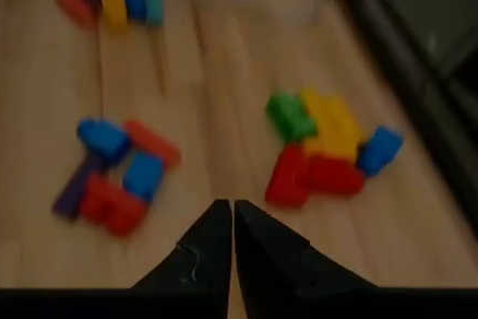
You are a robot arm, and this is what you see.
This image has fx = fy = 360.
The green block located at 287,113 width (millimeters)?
41

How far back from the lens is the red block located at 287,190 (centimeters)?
37.0

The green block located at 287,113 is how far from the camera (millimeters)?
417

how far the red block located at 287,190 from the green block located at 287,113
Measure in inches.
3.9

